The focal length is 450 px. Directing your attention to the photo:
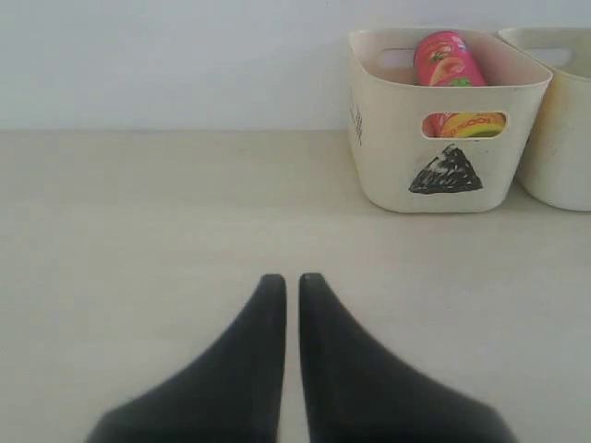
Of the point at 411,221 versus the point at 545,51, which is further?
the point at 545,51

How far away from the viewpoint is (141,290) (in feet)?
1.277

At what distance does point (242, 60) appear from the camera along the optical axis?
61.6 centimetres

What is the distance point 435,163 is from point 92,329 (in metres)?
0.329

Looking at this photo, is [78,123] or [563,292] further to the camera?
[78,123]

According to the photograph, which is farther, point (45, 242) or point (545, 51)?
point (545, 51)

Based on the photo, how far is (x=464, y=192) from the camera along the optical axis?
1.494 ft

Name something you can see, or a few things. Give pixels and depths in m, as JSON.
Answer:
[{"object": "triangle bin", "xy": [388, 149], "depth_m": 0.433}]

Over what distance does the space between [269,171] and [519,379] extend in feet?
1.160

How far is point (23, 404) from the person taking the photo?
0.986 feet

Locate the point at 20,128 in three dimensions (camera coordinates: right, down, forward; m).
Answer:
(-0.405, -0.107, 0.682)

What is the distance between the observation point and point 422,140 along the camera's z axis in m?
0.417

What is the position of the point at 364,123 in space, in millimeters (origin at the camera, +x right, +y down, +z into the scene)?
(70, -77, 452)

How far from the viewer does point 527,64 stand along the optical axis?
45.6 cm

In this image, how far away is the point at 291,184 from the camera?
53.9cm

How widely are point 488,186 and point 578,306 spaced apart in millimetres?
137

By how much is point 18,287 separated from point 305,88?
420 millimetres

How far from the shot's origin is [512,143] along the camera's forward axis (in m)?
0.427
